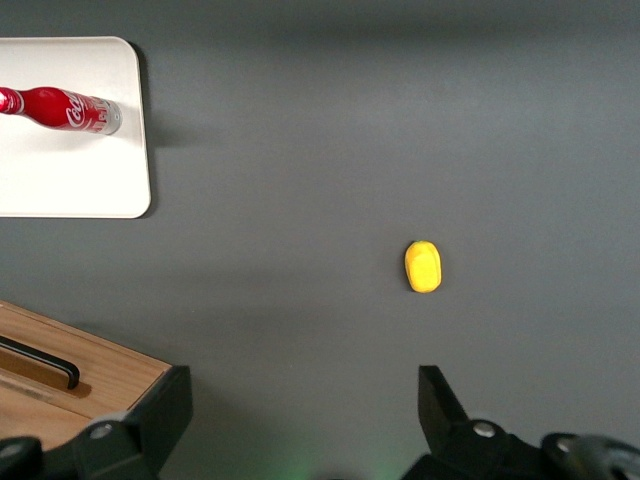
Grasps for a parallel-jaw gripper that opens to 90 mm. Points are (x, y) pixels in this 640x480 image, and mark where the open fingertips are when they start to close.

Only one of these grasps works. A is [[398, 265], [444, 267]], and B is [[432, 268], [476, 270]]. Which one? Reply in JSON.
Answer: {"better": "A", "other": "finger_hits_object"}

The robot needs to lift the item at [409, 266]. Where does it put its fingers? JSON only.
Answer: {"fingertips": [[398, 267], [444, 261]]}

